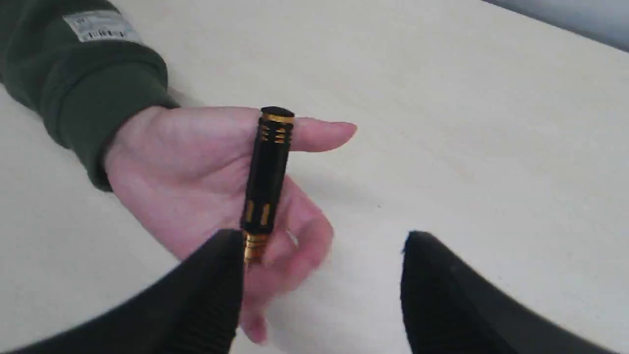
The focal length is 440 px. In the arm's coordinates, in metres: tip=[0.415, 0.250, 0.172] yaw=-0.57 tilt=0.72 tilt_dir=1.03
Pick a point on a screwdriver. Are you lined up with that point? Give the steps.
Screwdriver: pixel (268, 177)
Where the gripper would land if lowered straight down: (323, 301)
Offset right in the picture ≈ -0.027 m
Offset up in the picture ≈ 0.048 m
Picture right, in the arm's axes = (cos(yaw), sin(yaw)) = (cos(-0.57), sin(-0.57)) = (0.842, -0.540)
Picture up, in the arm's axes = (-sin(yaw), cos(yaw)) = (0.540, 0.842)
Move = offset right × picture right + offset up × picture up = -0.027 × (0.842, -0.540) + 0.048 × (0.540, 0.842) = (0.003, 0.055) m
Goal = tip + move = (0.415, 0.250) + (0.003, 0.055) = (0.418, 0.305) m
Distance to move = √(0.003² + 0.055²) = 0.055 m
Lined up (within 0.02 m)? 0.055 ≥ 0.02, so no
